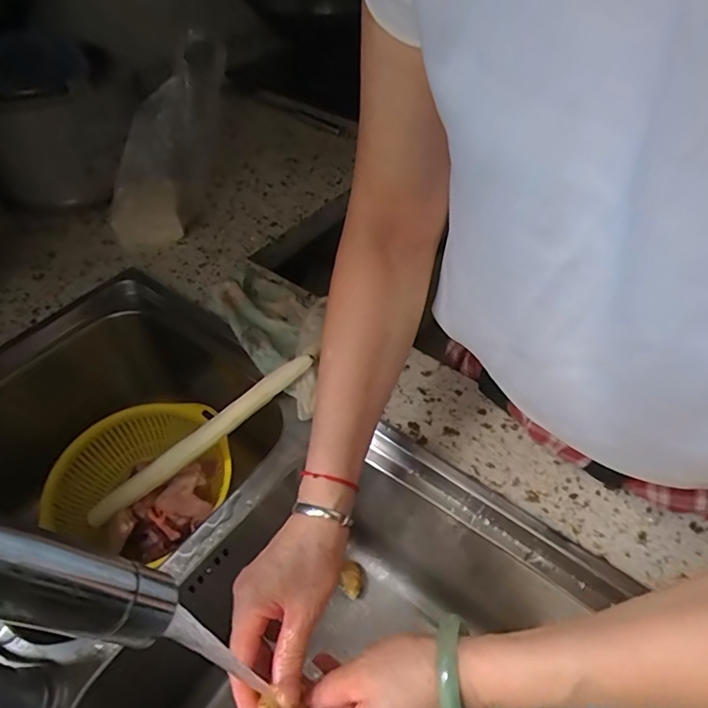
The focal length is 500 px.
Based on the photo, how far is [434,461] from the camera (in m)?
0.48

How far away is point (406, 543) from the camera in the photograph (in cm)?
61.7

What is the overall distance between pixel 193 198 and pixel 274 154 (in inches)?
10.44

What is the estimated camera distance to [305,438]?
0.52 m

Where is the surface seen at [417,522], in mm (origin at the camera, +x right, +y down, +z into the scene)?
(80, 212, 635)

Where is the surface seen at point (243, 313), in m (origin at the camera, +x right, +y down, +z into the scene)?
(-0.130, -0.047, 0.588)

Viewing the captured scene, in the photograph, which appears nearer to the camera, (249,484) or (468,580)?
(249,484)

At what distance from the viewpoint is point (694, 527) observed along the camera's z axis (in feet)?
1.45

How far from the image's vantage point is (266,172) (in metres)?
0.84

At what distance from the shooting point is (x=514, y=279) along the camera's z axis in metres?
0.27

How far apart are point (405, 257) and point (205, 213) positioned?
1.589 ft

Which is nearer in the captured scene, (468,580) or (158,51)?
(468,580)

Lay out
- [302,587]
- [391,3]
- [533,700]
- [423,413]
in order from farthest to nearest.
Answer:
[423,413] → [302,587] → [533,700] → [391,3]

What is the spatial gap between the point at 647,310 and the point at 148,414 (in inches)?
23.82

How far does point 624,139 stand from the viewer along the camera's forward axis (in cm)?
18.8

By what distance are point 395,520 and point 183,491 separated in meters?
0.26

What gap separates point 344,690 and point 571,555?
0.22 meters

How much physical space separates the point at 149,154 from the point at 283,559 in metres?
0.52

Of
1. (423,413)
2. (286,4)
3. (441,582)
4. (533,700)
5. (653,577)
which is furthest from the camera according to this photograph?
(286,4)

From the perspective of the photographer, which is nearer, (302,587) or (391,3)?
(391,3)

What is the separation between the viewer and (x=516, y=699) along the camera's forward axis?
11.05 inches

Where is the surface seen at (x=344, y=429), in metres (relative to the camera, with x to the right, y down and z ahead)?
(-0.007, 0.055, 0.367)

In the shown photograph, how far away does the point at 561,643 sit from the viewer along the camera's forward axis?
0.929 ft
